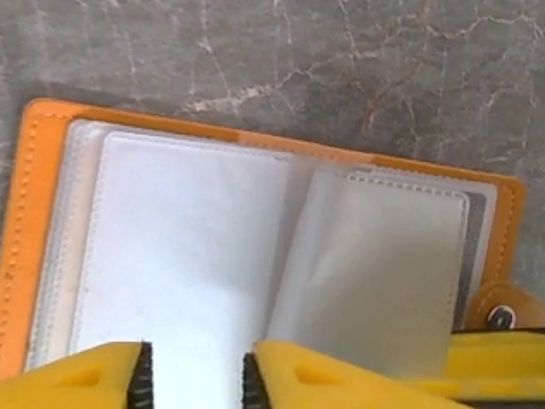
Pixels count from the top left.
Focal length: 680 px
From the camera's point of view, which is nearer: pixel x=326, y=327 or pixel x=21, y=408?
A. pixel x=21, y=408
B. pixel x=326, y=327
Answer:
A
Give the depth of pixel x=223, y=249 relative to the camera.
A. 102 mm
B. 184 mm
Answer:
B
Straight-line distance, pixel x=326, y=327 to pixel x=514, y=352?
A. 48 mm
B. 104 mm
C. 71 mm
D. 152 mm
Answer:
A
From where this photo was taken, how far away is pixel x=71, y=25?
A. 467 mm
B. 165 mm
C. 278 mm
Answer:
B
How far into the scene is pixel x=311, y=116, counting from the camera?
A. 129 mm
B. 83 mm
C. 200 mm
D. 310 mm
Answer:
C
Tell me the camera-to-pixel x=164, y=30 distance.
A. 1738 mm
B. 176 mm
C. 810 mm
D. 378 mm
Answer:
B
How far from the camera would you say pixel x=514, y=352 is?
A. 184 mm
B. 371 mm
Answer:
A
